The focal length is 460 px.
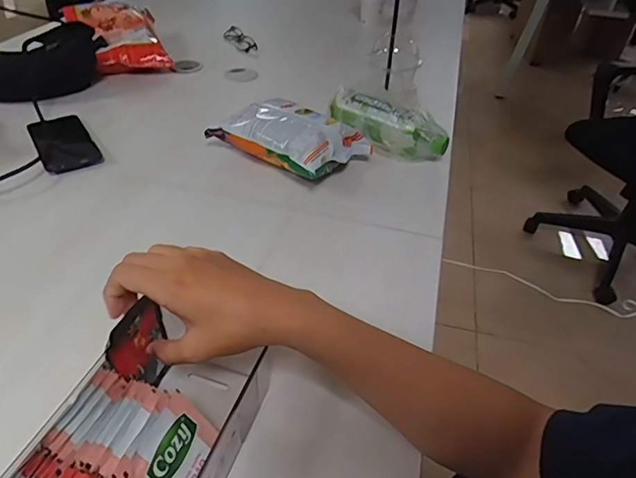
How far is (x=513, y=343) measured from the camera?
1.368m

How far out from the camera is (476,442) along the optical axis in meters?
0.355

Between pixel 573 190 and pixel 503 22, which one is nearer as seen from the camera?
pixel 573 190

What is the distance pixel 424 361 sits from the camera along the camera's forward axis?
37.3 cm

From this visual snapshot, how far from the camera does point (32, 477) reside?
284 mm

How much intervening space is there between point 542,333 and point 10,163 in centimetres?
134.8

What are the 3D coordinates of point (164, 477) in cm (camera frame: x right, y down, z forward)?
(-10.4, 16.1, 31.3)

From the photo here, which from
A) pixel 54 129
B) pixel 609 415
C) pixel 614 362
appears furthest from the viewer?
pixel 614 362

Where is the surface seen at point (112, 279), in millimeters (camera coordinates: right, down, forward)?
(-155, 31, 349)

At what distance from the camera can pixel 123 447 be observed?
1.019 feet

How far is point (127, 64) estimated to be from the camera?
87.2 cm

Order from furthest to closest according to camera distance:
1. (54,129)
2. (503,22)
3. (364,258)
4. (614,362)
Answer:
(503,22) > (614,362) > (54,129) > (364,258)

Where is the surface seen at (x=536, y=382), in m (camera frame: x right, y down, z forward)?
(0.649, 0.425, 1.370)

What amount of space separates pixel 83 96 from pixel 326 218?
561 mm

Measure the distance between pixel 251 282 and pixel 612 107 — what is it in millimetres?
2516

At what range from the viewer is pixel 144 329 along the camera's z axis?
39.2 centimetres

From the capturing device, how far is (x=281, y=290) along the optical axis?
363 millimetres

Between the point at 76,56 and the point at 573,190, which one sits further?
the point at 573,190

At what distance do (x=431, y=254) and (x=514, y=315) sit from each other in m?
0.921

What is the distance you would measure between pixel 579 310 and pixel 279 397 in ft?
3.856

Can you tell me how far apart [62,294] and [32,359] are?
80 mm

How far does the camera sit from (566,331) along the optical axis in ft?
4.352

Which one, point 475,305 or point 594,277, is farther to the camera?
point 594,277
